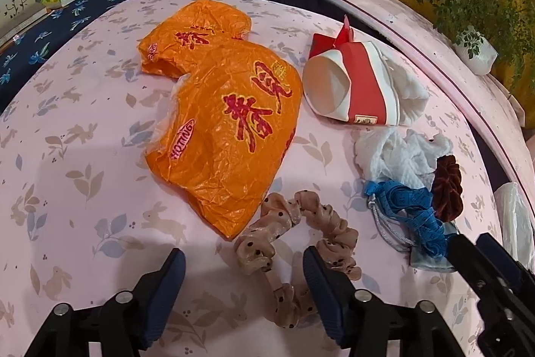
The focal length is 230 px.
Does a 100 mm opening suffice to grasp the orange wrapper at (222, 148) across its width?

Yes

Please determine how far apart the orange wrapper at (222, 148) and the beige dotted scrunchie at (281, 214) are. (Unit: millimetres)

Estimated: 49 mm.

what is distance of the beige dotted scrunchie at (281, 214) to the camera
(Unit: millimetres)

Somewhere near 130 mm.

